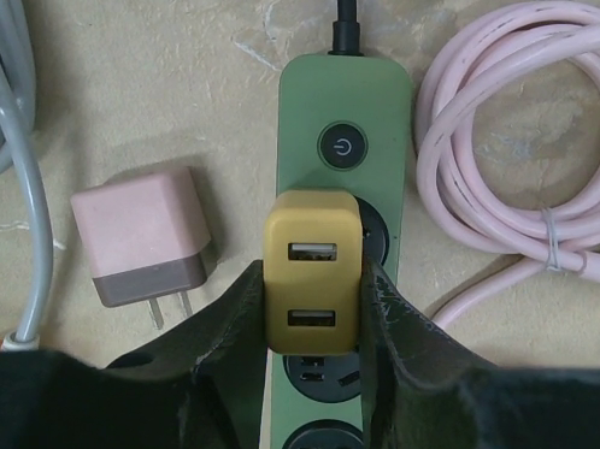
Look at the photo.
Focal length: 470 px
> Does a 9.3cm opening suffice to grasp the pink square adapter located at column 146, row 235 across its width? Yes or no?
yes
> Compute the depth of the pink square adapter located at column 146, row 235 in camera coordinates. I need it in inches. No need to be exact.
It's roughly 6in from the lens.
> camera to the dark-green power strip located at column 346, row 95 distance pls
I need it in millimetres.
Roughly 146mm from the viewpoint.
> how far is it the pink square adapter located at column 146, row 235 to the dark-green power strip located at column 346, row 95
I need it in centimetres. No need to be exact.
Somewhere around 8cm.
